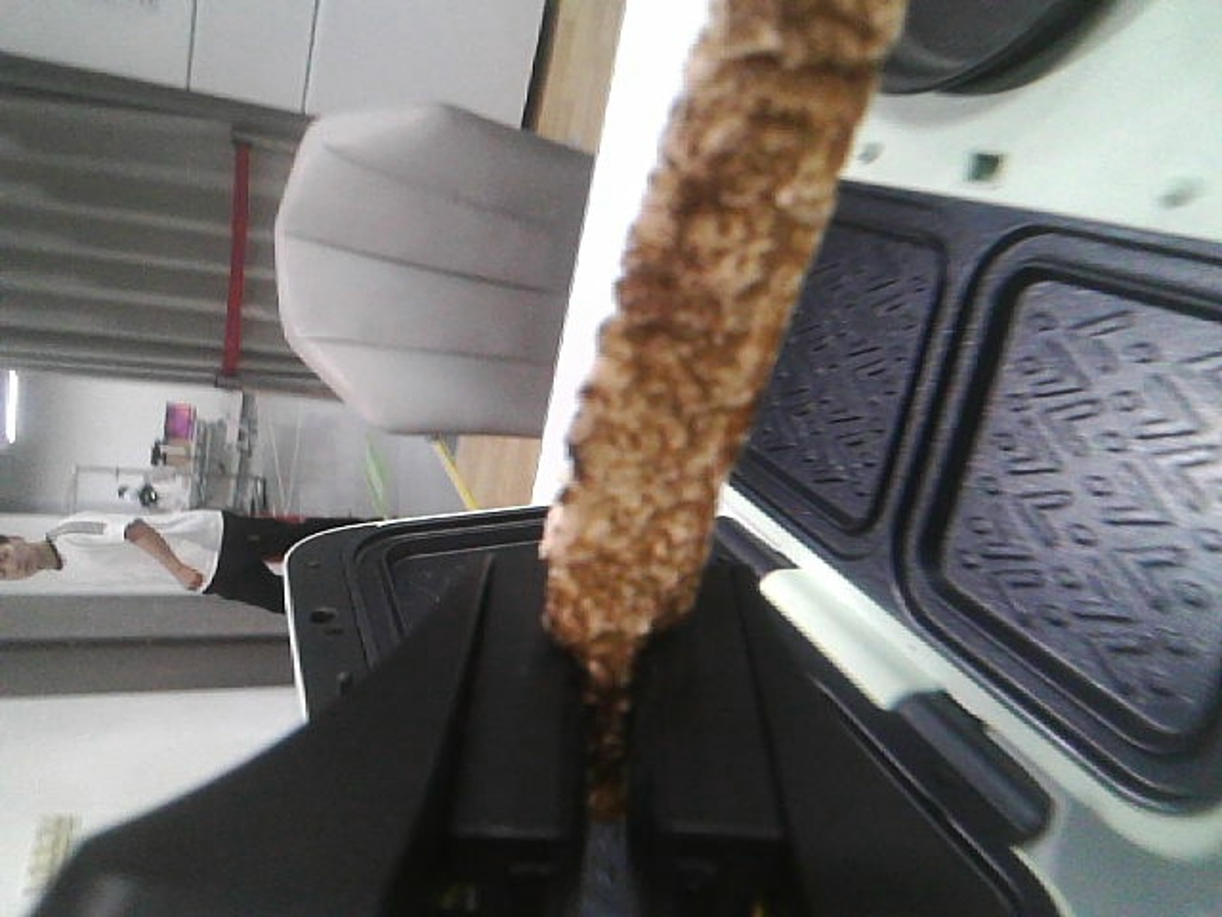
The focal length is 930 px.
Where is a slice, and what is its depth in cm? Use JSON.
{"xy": [716, 325], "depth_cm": 8.2}
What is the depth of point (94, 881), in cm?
6.0
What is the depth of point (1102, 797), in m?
0.245
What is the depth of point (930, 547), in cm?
31.0
